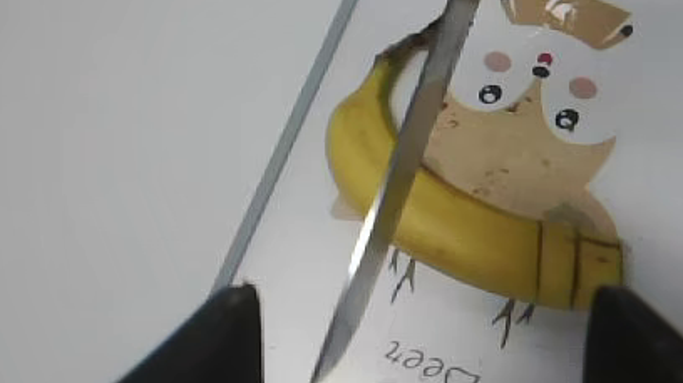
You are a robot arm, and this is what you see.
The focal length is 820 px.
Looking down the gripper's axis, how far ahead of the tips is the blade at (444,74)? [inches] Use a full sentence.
For the fingertips to be even with the blade at (444,74), the arm must advance 11.5 in.
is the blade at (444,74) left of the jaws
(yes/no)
No
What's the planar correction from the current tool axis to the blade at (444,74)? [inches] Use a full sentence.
To center the blade at (444,74) on the tool axis, the gripper moves 0.6 in right and 1.8 in down.
